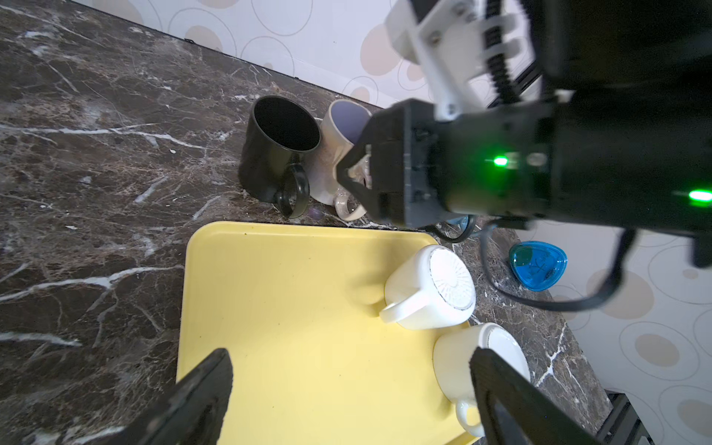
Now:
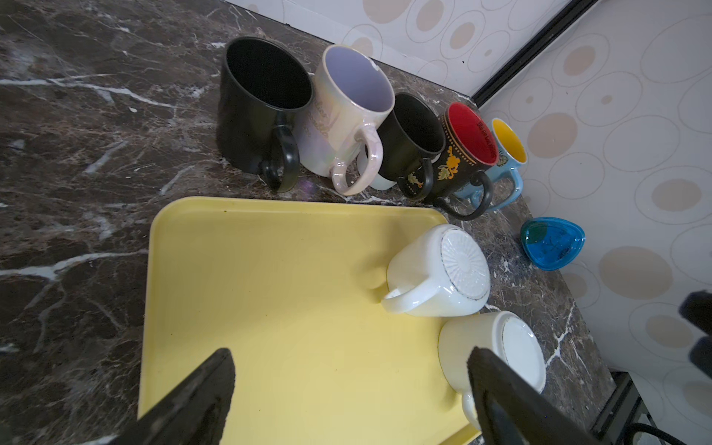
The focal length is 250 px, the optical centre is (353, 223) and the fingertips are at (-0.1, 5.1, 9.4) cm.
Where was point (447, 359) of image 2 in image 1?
[441, 370]
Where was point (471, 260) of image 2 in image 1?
[457, 276]
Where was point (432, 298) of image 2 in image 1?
[423, 309]
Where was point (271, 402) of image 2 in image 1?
[280, 402]
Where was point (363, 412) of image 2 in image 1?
[364, 416]
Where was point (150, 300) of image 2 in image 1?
[185, 308]
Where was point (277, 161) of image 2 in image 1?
[289, 192]
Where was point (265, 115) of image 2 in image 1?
[282, 155]
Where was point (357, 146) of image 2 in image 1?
[357, 179]
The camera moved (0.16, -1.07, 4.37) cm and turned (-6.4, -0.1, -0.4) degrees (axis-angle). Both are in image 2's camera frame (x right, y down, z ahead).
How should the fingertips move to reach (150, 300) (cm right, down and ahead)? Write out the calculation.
Same point in image 1: (185, 308)
Lens distortion: small
With the camera's turn undone = (185, 308) rotated by (6.4, 0.1, 0.4) degrees = (190, 277)
Disparity in x = 190 - 150 = 40 px
Pixels from centre = 190 - 353 = -163 px
Depth = (focal length · move right - pixels from centre · move ahead) / disparity = (250 · 0.16 - (-163) · 4.37) / 40 = (40 - (-712.31)) / 40 = 752.31 / 40 = 18.8 cm
Right of the camera ≈ -15.3 cm
Down from the camera ≈ 5.5 cm
From the fingertips = (right, down, depth) - fingertips = (-15.3, 5.5, 18.8) - (-0.1, 5.1, 9.4) = (-15.2, 0.4, 9.4) cm
Is that point where the fingertips would close? no
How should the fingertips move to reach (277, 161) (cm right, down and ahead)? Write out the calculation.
Same point in image 1: (289, 192)
Lens distortion: small, but non-square pixels can throw off triangulation
Depth by eye ≈ 26.5 cm
Right of the camera ≈ -8.0 cm
Down from the camera ≈ -6.1 cm
From the fingertips = (right, down, depth) - fingertips = (-8.0, -6.1, 26.5) - (-0.1, 5.1, 9.4) = (-7.9, -11.2, 17.1) cm
Is that point where the fingertips would close? no
